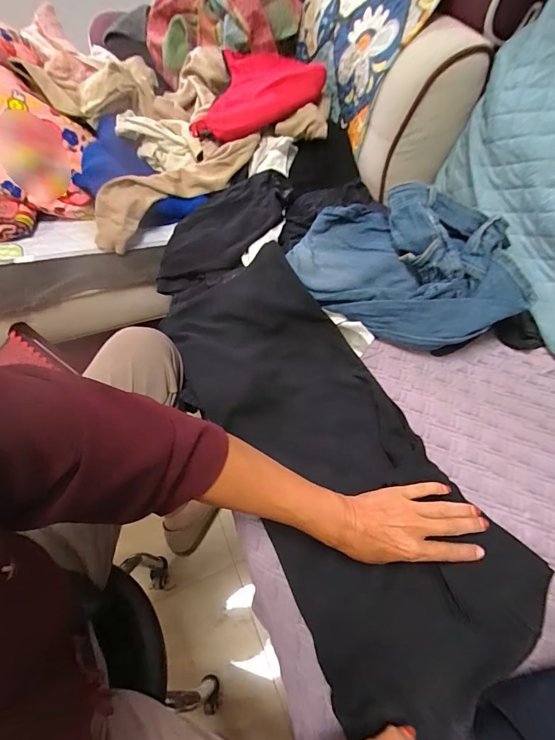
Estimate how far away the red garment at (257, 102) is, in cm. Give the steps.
Edge pixels: (192, 134), (324, 65)
Actual span ≈ 35.2 cm
Apparent span = √((324 − 192)² + (134 − 65)²) = 149 px
Focal length ≈ 370 px
Depth = focal length × actual span / apparent span = 370 × 35.2 / 149 = 87.4 cm
